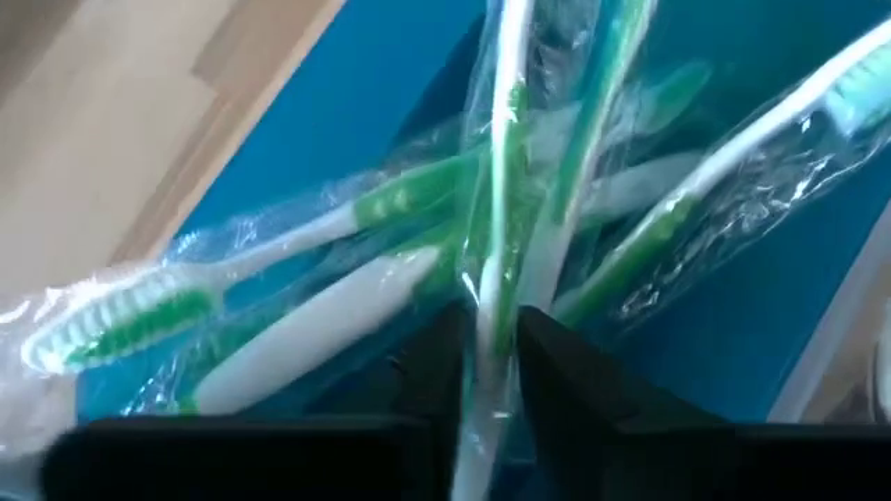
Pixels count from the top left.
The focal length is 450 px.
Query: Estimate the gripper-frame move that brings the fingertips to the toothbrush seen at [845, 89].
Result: Right 3.2 inches, up 2.2 inches, forward 0.5 inches.
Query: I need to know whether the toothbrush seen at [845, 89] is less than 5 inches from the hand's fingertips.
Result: Yep.
